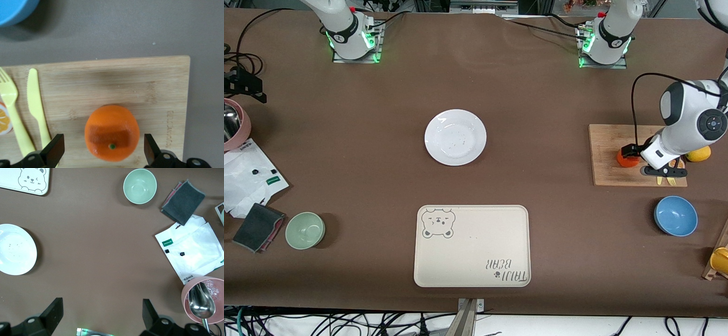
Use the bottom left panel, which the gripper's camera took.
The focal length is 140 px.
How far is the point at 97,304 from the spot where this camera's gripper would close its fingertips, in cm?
51.8

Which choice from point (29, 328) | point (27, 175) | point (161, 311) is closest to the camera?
point (29, 328)

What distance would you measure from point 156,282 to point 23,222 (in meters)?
0.640

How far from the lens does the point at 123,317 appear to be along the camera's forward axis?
65.2 cm

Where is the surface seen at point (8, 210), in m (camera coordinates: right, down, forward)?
(-0.445, -0.180, 0.570)

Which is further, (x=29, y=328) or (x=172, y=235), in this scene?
(x=172, y=235)

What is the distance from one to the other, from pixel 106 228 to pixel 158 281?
0.328m

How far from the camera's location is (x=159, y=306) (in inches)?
24.96

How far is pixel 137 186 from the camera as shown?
1.731 feet

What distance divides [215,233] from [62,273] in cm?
68.1

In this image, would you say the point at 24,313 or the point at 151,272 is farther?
the point at 24,313

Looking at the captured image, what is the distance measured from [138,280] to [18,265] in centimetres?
54.5

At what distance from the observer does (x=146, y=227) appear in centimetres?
56.5

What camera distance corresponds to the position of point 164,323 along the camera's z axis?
0.103m

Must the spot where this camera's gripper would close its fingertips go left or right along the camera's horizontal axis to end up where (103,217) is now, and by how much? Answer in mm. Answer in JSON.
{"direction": "left", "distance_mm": 27}

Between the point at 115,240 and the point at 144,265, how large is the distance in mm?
172

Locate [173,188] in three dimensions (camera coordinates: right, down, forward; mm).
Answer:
(241, -255, 532)

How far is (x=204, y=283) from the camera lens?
22.96 inches

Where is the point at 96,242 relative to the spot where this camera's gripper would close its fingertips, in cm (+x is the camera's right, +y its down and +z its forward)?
(-6.0, -10.4, 42.1)

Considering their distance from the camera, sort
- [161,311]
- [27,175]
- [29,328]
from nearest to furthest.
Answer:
[29,328] < [27,175] < [161,311]

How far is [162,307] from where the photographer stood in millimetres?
634

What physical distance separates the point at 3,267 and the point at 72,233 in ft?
1.134

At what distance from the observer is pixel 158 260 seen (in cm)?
59.1

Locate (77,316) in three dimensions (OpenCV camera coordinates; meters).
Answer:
(-0.174, 0.315, 0.660)

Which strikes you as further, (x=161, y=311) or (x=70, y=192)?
(x=161, y=311)

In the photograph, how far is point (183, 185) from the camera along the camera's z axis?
51.7 cm

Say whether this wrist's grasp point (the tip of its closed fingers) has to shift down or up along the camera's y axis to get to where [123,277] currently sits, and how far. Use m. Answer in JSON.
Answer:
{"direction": "down", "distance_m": 0.052}
